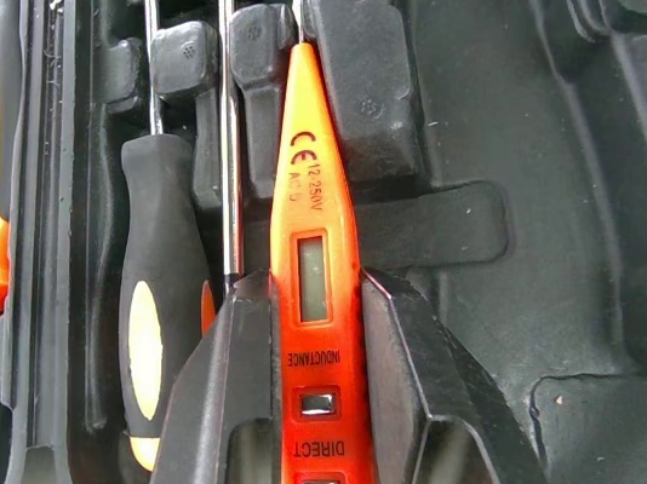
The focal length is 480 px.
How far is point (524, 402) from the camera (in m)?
0.102
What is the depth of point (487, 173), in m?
0.111
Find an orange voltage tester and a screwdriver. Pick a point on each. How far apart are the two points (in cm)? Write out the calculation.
Orange voltage tester: at (309, 330), depth ≈ 8.7 cm
Screwdriver: at (161, 330), depth ≈ 11.2 cm
Difference across the image ≈ 3.3 cm
Depth difference = 11.2 - 8.7 = 2.5 cm
Distance = √(difference across the image² + depth difference²) = √(3.3² + 2.5²) = 4.1 cm
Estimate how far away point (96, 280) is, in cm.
12.3
